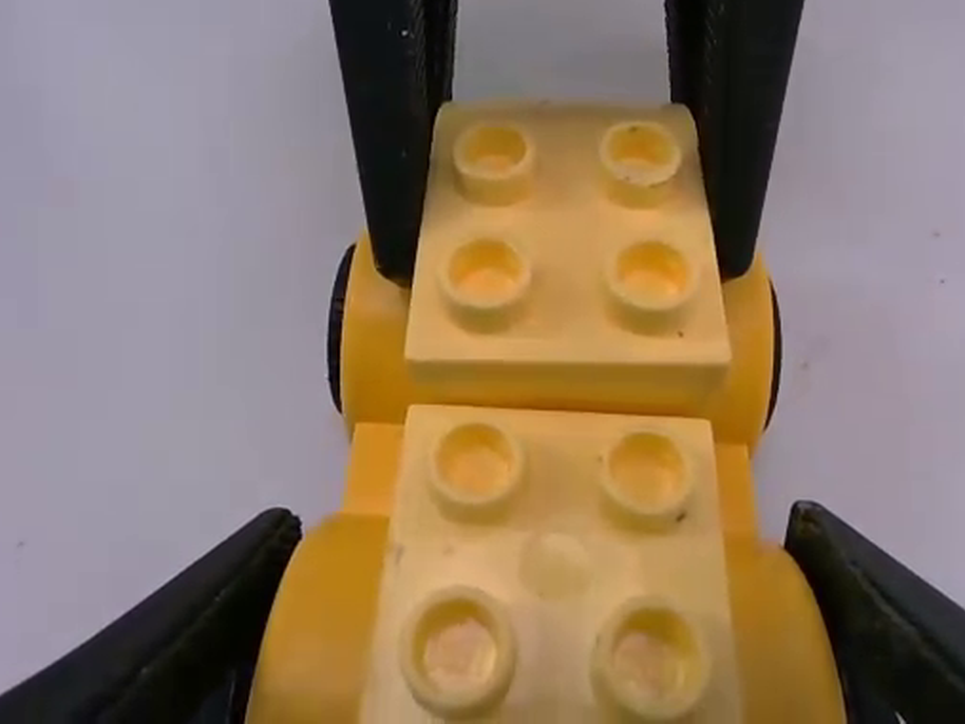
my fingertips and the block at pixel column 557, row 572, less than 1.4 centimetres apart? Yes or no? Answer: no
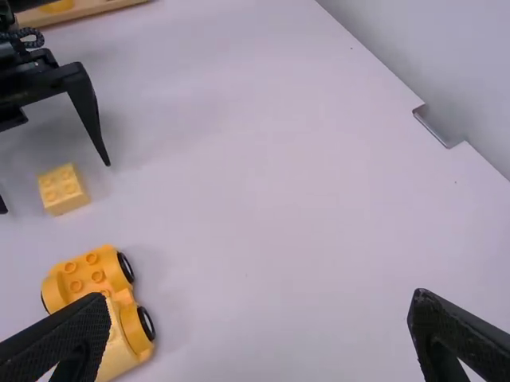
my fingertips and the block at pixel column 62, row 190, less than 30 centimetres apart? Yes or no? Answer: yes
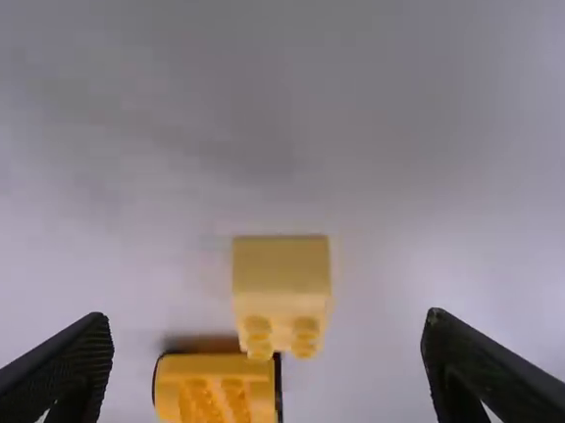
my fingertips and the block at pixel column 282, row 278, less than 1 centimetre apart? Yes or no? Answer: no
